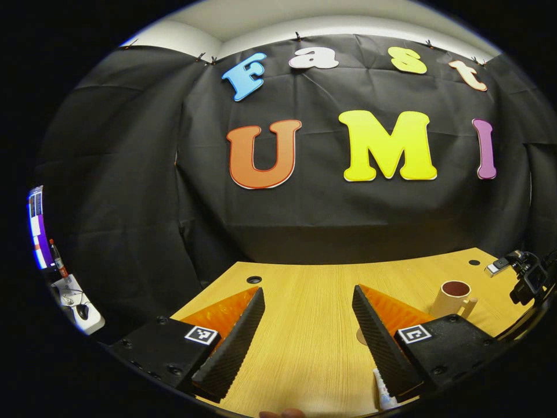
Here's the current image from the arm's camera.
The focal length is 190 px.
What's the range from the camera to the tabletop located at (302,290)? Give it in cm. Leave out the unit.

45.8

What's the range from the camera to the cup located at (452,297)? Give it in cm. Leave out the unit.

18.2

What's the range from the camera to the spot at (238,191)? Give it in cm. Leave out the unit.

69.5

